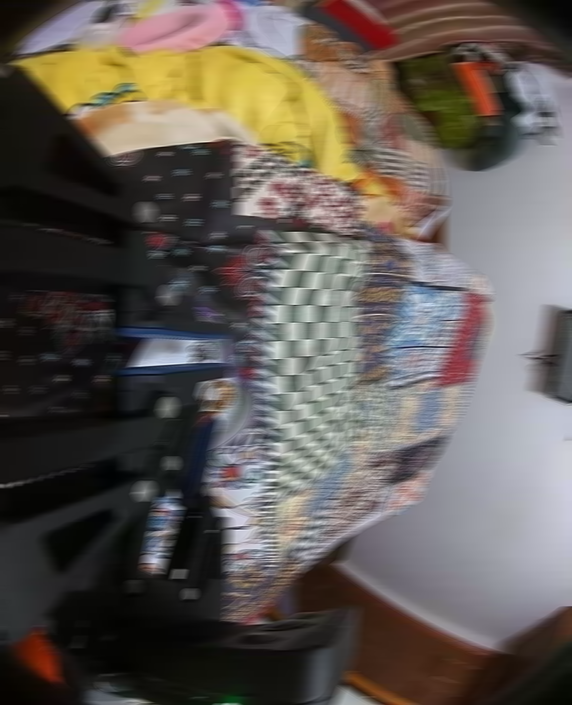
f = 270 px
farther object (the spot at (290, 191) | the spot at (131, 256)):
The spot at (290, 191).
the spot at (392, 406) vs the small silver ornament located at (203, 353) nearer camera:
The small silver ornament located at (203, 353).
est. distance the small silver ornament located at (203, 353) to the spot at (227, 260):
6.1 cm.
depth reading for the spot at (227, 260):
16.2 cm.
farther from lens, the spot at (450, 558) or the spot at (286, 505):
The spot at (450, 558).
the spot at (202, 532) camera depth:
11.2 cm.
